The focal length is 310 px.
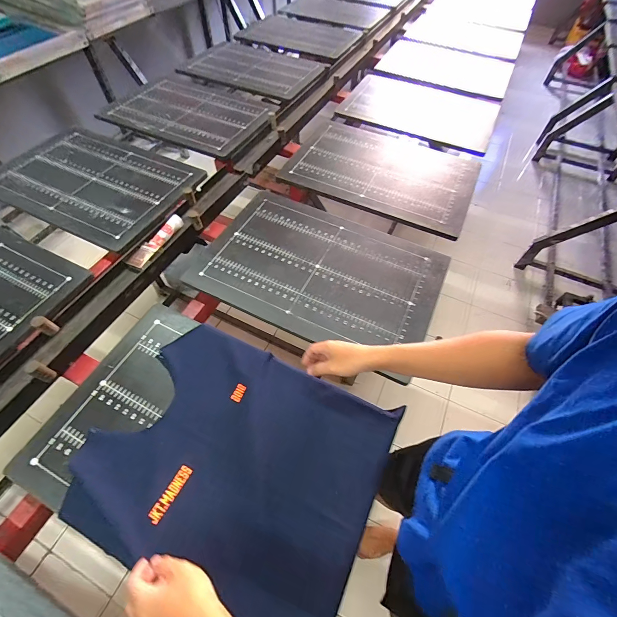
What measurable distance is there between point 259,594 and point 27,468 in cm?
46.3

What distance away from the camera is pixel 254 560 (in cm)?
48.3

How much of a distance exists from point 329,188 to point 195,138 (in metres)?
0.570

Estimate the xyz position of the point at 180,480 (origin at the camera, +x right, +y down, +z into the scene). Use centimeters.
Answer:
(-22.5, 30.3, 54.6)

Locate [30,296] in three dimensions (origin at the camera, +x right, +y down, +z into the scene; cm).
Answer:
(-67.5, -3.0, 75.4)

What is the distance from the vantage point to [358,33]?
1.978 meters

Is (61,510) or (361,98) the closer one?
(61,510)

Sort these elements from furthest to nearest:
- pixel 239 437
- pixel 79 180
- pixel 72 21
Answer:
pixel 72 21, pixel 79 180, pixel 239 437

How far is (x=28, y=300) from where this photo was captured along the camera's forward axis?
748 mm

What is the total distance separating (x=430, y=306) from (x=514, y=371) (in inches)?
12.55

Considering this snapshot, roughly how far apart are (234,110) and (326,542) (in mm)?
1496

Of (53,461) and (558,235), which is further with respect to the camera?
(558,235)

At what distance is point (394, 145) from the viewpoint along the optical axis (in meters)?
1.198

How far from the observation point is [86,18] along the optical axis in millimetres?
1637

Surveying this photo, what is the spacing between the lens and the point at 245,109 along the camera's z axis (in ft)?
4.383

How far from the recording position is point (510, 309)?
1.869m

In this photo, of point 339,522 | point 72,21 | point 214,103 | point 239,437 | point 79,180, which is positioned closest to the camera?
point 339,522

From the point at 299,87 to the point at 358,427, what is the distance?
1673 millimetres

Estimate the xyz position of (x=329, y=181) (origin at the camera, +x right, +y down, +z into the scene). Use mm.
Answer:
(70, -422, 1033)

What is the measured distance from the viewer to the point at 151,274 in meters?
0.788

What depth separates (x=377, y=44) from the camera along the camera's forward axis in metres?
1.712

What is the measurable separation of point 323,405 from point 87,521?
1.420 ft

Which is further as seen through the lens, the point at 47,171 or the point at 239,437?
the point at 47,171
